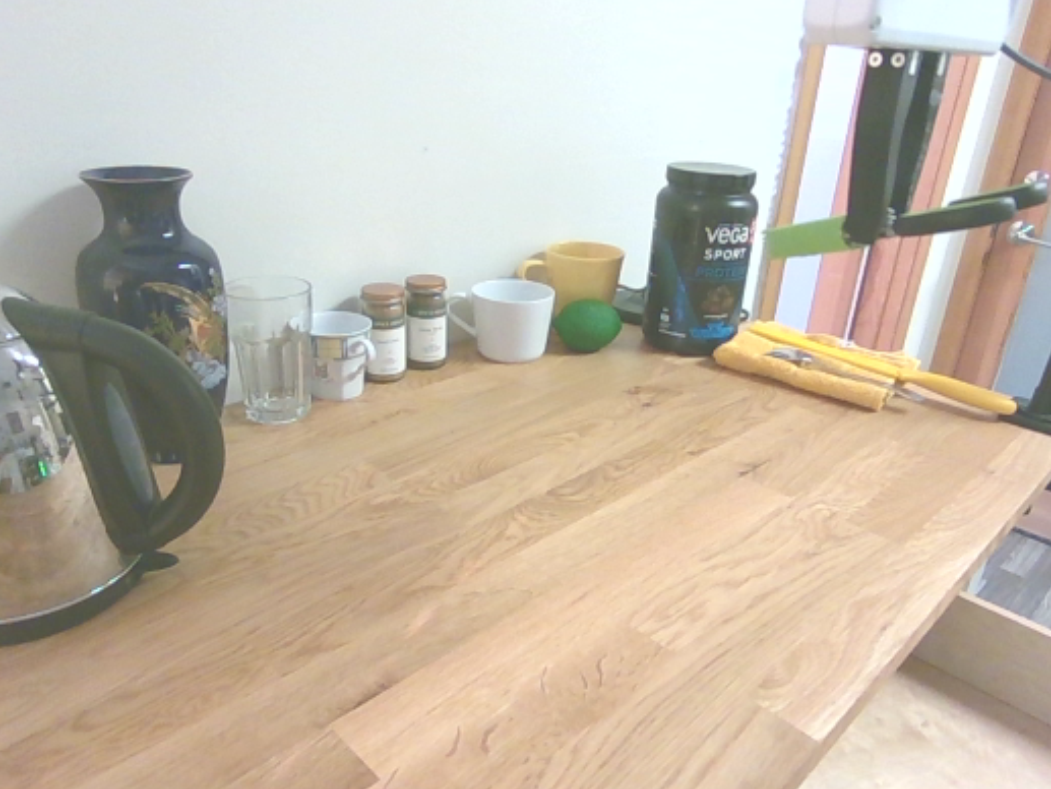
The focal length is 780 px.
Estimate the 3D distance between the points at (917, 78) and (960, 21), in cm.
3.6
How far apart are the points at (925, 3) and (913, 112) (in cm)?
6.4
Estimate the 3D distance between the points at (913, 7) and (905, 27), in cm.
1.0
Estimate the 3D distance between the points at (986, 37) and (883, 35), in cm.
14.2
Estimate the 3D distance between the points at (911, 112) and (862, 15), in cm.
9.4
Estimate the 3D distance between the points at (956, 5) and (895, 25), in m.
0.073
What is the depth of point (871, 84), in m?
0.427
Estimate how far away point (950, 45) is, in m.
0.419
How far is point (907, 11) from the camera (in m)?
0.368
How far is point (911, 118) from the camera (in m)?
0.431
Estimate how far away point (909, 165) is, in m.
0.458
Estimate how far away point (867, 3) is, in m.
0.354
